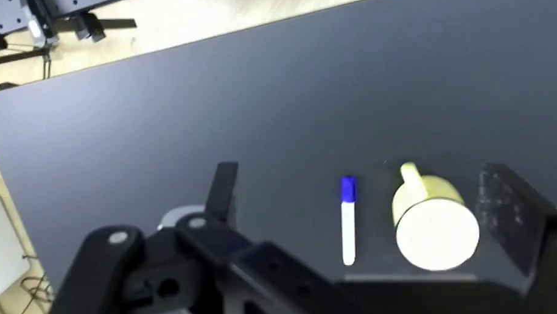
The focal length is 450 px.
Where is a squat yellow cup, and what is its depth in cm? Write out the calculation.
Pixel: (434, 226)
Edge pixels: (402, 183), (459, 264)
Apparent size = sqrt((459 - 402)^2 + (264 - 183)^2) = 99 px
True size: about 11.5 cm
Depth = focal length * true size / apparent size = 450 * 11.5 / 99 = 52.3 cm
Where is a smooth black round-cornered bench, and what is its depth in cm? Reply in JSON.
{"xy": [361, 94], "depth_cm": 57.3}
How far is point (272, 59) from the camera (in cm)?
57.7
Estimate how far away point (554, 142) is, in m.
0.56
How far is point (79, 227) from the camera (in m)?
0.69
